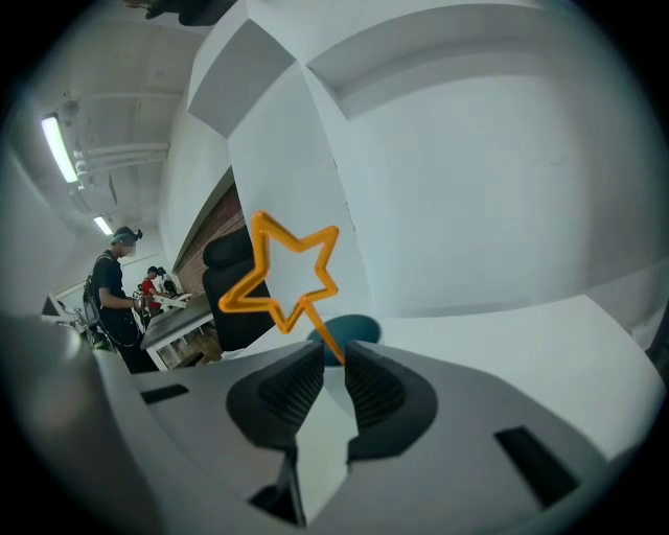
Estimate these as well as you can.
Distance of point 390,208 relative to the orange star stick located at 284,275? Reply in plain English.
Just about 377 mm.

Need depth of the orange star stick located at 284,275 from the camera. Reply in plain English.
I'd estimate 481 mm.

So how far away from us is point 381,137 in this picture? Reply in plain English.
369 mm or so.

